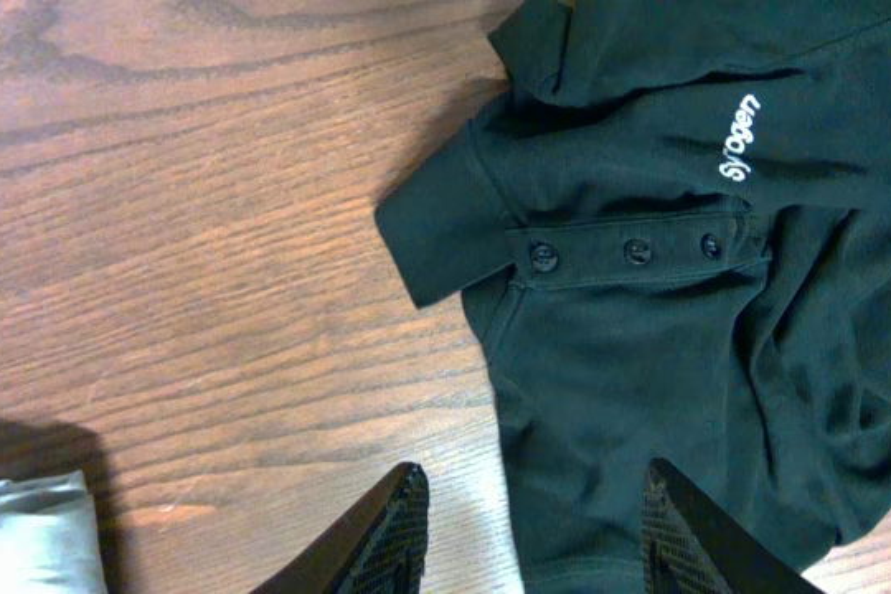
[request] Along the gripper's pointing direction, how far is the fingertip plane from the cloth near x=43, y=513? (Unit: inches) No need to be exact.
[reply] About 4 inches, forward only.
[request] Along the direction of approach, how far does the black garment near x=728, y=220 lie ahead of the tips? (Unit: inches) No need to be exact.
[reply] Still 7 inches.
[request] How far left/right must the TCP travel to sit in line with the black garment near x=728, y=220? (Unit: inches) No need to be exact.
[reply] 4 inches to the right.
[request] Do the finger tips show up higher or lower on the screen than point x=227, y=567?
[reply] In the picture, the finger tips appear higher than point x=227, y=567.
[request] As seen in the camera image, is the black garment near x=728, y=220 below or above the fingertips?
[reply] In the camera image, the black garment near x=728, y=220 is above the fingertips.
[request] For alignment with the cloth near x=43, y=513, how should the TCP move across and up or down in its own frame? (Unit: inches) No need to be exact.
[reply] Move the gripper 9 inches to the left and 5 inches down.
